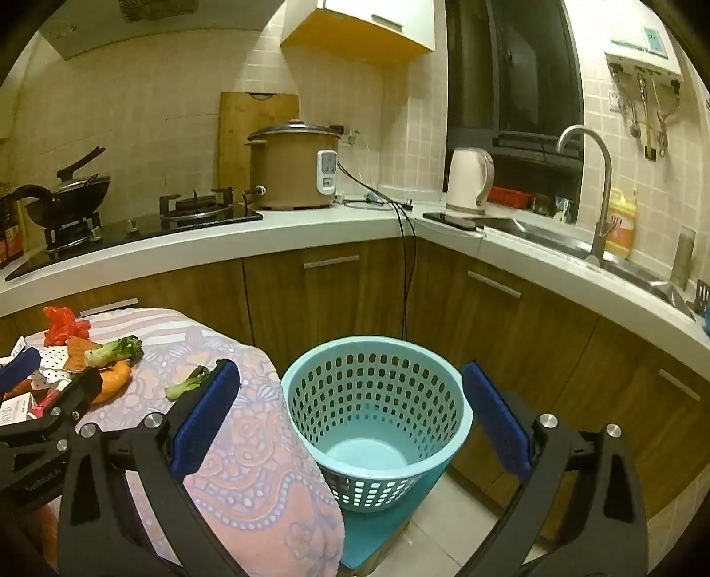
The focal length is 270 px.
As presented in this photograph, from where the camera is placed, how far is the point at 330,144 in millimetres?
678

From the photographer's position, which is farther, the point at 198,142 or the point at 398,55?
the point at 398,55

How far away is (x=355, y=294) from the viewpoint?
709mm

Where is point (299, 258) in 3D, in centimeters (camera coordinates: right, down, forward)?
(-11.6, -6.7, 58.0)

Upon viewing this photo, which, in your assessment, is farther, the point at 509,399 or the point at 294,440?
the point at 294,440

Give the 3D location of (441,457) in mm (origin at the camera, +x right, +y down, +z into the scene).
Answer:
(99, 189, 256)

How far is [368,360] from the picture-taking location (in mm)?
483

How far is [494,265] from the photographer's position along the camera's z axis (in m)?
0.53

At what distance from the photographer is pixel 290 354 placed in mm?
669

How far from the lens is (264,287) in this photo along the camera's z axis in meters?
0.56

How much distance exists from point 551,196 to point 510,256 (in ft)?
2.19

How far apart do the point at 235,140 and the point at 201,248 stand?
63.1cm

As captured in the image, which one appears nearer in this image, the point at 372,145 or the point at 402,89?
the point at 402,89

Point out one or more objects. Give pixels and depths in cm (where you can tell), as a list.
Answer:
- blue stool (382, 537)
- kitchen counter (311, 231): 55.8 cm
- light blue perforated basket (377, 422): 52.9 cm

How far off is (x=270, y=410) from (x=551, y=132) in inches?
50.80

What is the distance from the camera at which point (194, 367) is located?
0.975ft

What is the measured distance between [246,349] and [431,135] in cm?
122.3

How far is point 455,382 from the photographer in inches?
14.76
